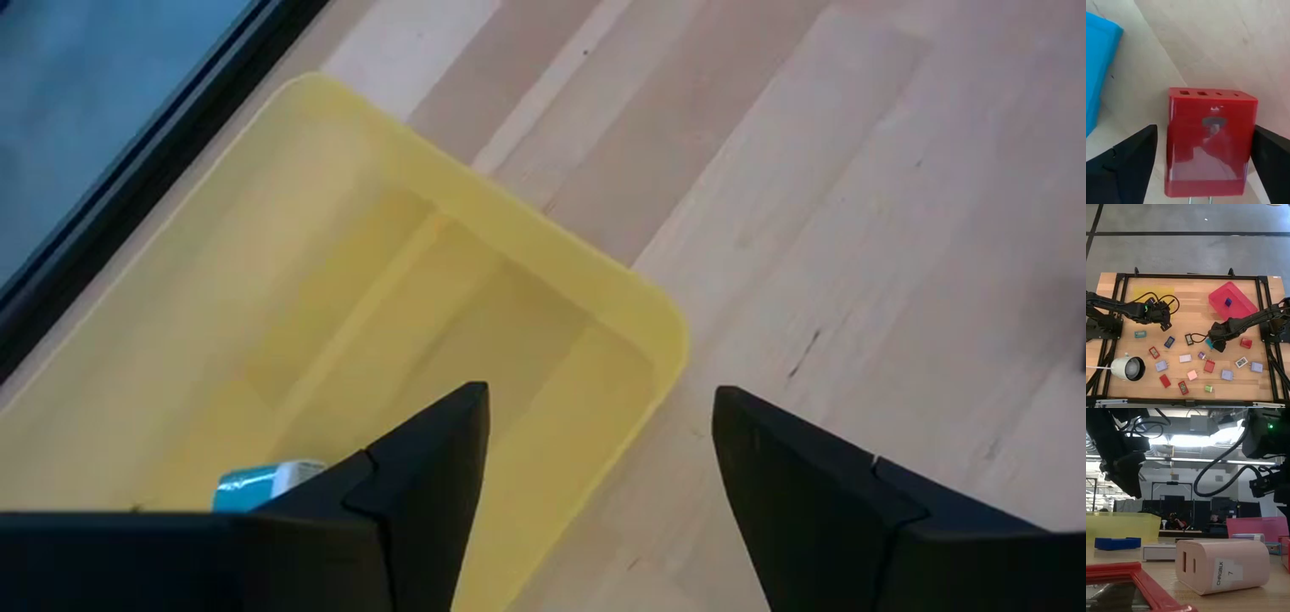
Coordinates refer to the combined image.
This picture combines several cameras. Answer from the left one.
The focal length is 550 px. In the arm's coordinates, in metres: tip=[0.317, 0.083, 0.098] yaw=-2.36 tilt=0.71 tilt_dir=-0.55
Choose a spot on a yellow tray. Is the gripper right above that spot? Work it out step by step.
Yellow tray: at (511, 289)
Going straight down, the gripper lands at: (632, 452)
Error right in the picture ≈ -0.048 m
Error up in the picture ≈ 0.070 m
Picture right, in the arm's axes = (cos(yaw), sin(yaw)) = (cos(-2.36), sin(-2.36)) = (-0.710, -0.704)
Picture up, in the arm's axes = (-sin(yaw), cos(yaw)) = (0.704, -0.710)
Move = error right × picture right + error up × picture up = -0.048 × (-0.710, -0.704) + 0.070 × (0.704, -0.710) = (0.083, -0.016) m
New position = tip + move = (0.317, 0.083) + (0.083, -0.016) = (0.400, 0.067) m
Distance to move = √(0.083² + (-0.016)²) = 0.085 m
Lined up (within 0.02 m)? 0.085 ≥ 0.02, so no
